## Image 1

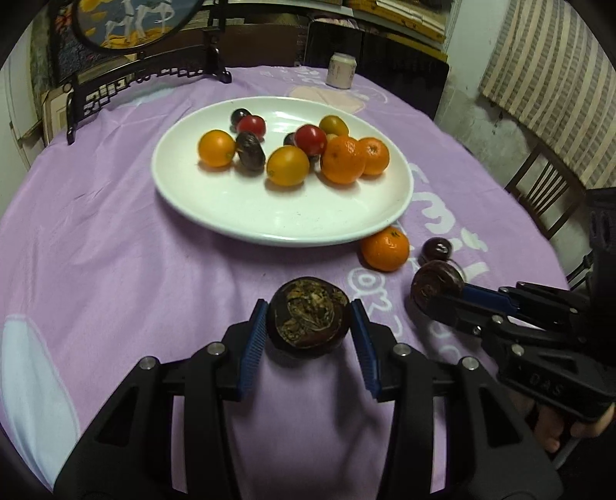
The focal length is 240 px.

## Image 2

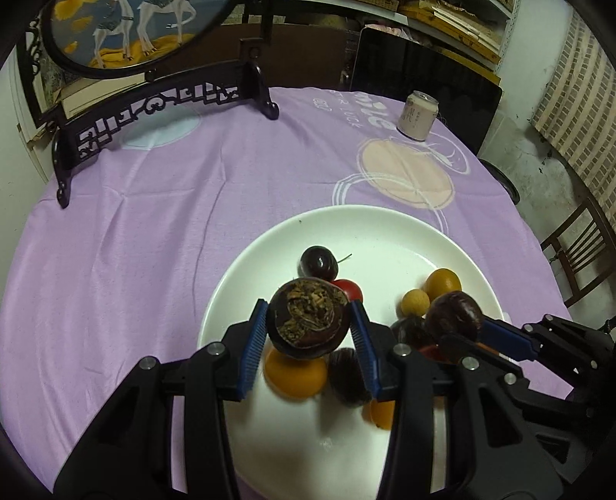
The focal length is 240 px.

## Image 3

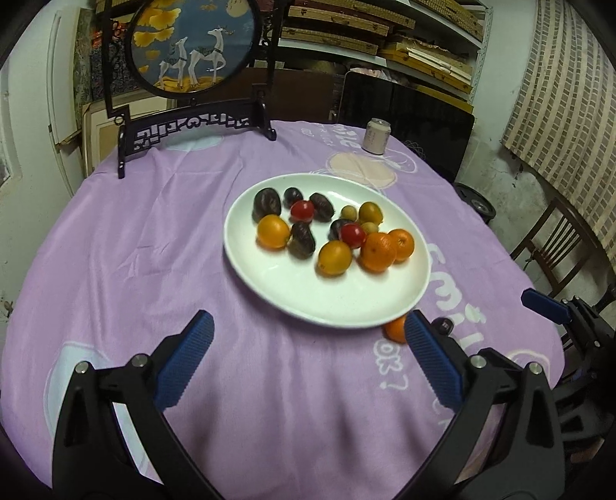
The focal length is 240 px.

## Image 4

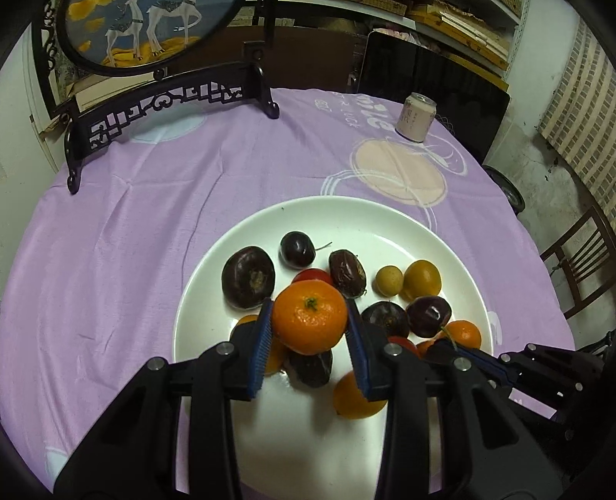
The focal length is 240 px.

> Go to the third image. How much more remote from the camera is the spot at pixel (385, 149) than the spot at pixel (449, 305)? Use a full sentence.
Relative to the camera, the spot at pixel (385, 149) is deeper than the spot at pixel (449, 305) by 0.326 m.
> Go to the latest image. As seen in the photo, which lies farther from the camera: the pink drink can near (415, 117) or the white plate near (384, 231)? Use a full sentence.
Between the pink drink can near (415, 117) and the white plate near (384, 231), the more distant from the lens is the pink drink can.
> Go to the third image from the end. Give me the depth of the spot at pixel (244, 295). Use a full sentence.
The image puts the spot at pixel (244, 295) at a depth of 0.157 m.
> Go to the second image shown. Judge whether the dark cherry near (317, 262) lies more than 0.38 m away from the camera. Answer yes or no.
No.
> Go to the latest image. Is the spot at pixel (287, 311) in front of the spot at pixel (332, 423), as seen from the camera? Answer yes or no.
Yes.
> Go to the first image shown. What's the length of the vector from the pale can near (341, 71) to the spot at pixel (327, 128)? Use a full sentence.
distance from the pale can near (341, 71) to the spot at pixel (327, 128) is roughly 0.348 m
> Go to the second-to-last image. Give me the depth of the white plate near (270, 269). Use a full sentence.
In camera coordinates, the white plate near (270, 269) has a depth of 0.257 m.
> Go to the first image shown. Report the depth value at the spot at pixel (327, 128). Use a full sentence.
The spot at pixel (327, 128) appears at a camera distance of 0.251 m.
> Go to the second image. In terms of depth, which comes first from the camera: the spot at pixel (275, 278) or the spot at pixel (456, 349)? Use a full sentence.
The nearer to the camera, of the spot at pixel (275, 278) and the spot at pixel (456, 349), is the spot at pixel (456, 349).
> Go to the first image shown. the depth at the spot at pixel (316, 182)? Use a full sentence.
Relative to the camera, the spot at pixel (316, 182) sits at a depth of 0.221 m.
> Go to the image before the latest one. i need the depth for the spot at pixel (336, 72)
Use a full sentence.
The spot at pixel (336, 72) has a depth from the camera of 1.064 m.
